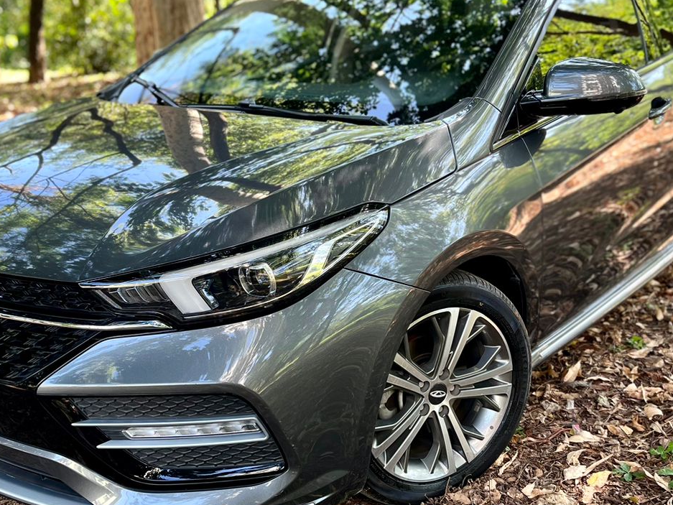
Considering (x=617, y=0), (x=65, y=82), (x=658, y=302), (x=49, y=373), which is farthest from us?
(x=65, y=82)

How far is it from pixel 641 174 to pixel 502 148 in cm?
98

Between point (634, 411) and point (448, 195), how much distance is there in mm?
1414

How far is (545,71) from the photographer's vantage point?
2.97 m

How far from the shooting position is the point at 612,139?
323 centimetres

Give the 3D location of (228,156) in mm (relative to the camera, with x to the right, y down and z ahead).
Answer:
(-308, -275, 2525)

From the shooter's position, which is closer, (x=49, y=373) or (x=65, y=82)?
(x=49, y=373)

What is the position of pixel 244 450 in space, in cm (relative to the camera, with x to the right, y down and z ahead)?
(-23, 49, 215)

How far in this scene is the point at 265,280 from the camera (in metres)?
2.11

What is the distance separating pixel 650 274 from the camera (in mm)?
3735

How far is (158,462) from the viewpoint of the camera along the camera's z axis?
215 centimetres

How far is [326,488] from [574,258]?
134 centimetres

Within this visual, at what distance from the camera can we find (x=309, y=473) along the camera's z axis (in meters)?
2.21

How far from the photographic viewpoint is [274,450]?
7.05 ft

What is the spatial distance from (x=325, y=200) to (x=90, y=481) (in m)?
0.91

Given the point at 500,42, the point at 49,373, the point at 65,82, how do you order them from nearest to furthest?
the point at 49,373 → the point at 500,42 → the point at 65,82

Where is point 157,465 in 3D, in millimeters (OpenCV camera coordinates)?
(-441, 526, 2155)

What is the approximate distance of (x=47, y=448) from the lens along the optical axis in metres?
2.19

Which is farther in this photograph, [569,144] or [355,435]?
[569,144]

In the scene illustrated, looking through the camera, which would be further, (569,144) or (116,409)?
(569,144)

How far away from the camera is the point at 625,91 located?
2.76 m

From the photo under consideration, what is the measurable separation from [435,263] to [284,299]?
19.6 inches

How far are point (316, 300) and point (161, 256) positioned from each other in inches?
15.2
